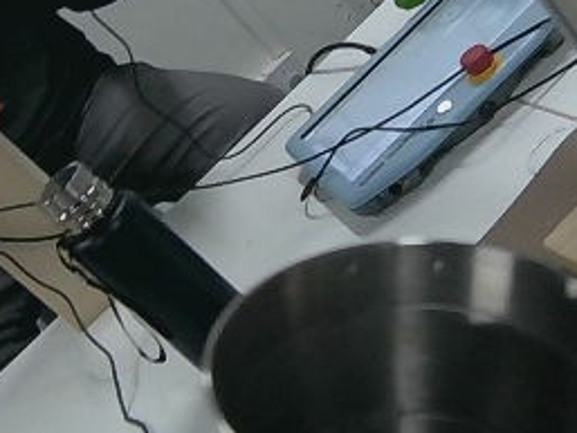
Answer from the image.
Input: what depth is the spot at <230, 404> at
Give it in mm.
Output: About 190 mm.
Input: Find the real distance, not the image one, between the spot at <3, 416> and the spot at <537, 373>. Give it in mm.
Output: I get 1051 mm.
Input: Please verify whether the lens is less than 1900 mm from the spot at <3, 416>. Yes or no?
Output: Yes
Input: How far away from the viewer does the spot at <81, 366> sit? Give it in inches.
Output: 44.3 in or so.
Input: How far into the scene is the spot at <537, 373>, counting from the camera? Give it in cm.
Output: Estimated at 20.1 cm.
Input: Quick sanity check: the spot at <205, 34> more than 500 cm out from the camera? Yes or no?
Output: No
